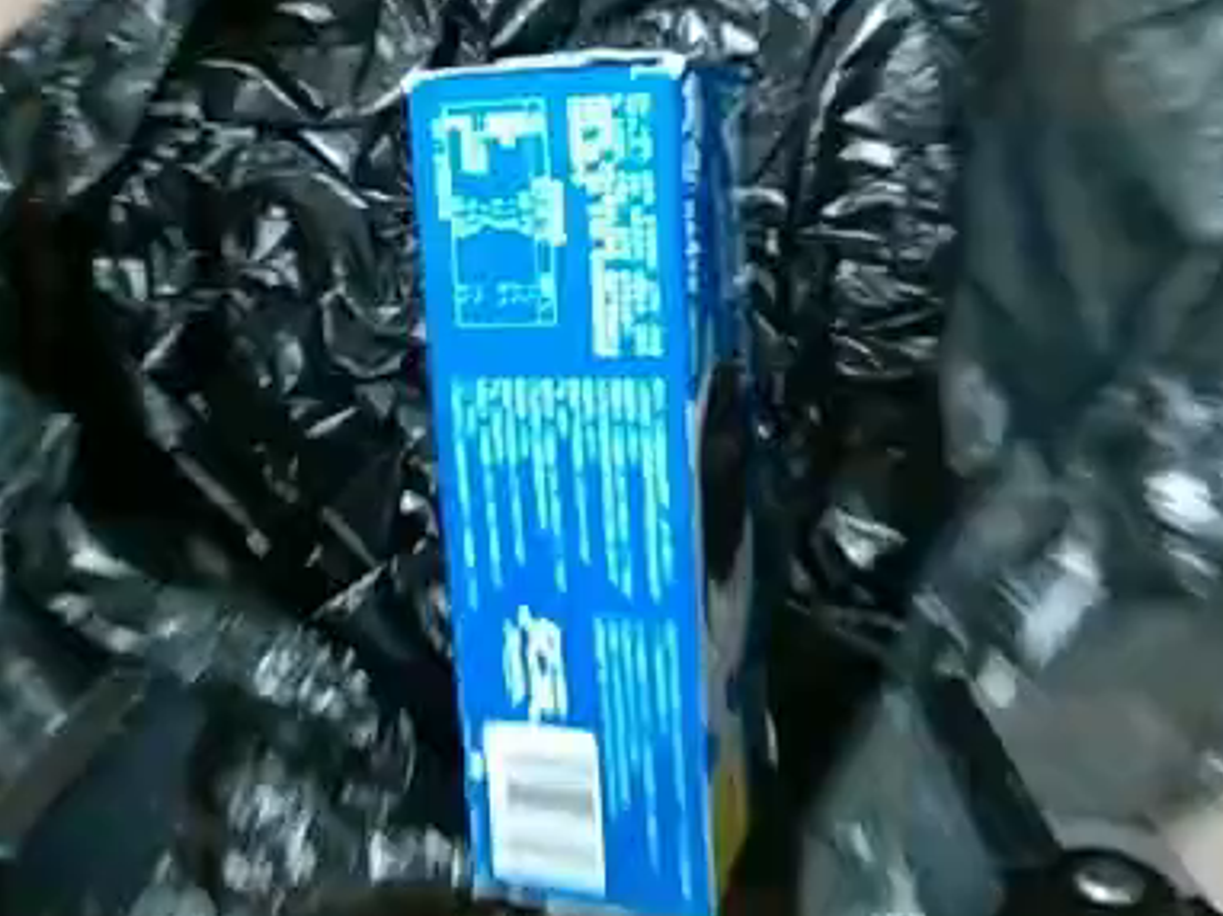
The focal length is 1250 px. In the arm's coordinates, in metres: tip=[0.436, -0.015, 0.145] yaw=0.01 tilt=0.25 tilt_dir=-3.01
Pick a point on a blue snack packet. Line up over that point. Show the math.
Blue snack packet: at (574, 462)
Going straight down, the gripper lands at: (688, 481)
Offset right in the picture ≈ -0.023 m
Offset up in the picture ≈ 0.002 m
Picture right, in the arm's axes = (cos(yaw), sin(yaw)) = (cos(0.01), sin(0.01)) = (1.000, 0.010)
Picture up, in the arm's axes = (-sin(yaw), cos(yaw)) = (-0.010, 1.000)
Move = offset right · picture right + offset up · picture up = -0.023 · (1.000, 0.010) + 0.002 · (-0.010, 1.000) = (-0.023, 0.002) m
Target = tip + move = (0.436, -0.015) + (-0.023, 0.002) = (0.413, -0.013) m
Distance to move = √((-0.023)² + 0.002²) = 0.023 m
Already lined up (within 0.02 m)? 0.023 ≥ 0.02, so no
